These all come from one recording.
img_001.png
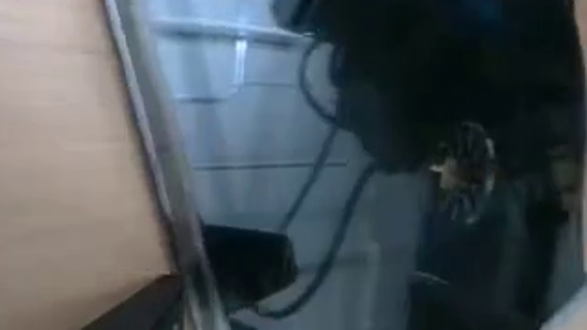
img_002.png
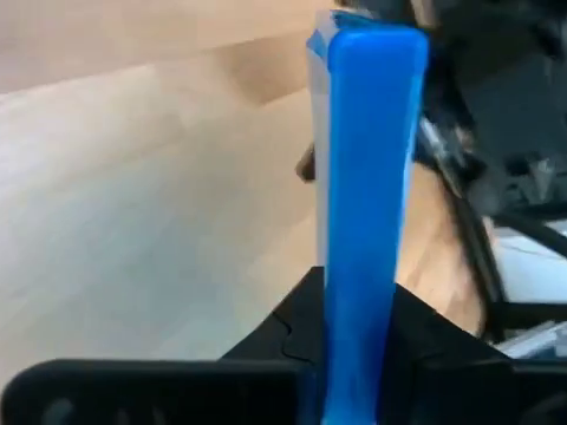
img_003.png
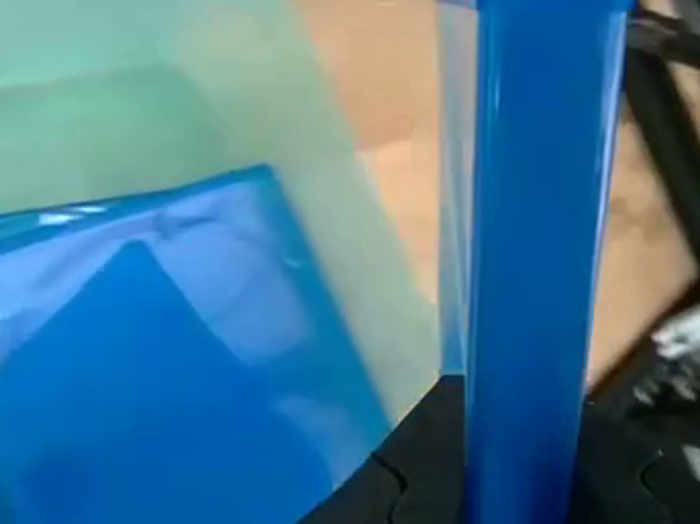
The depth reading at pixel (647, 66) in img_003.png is 21 inches.
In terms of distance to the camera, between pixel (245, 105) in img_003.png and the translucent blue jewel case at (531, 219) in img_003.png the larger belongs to pixel (245, 105) in img_003.png.
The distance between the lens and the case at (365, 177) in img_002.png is 2 inches.
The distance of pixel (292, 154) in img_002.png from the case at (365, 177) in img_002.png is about 10 inches.
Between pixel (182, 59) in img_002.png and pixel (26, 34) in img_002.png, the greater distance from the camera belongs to pixel (182, 59) in img_002.png.
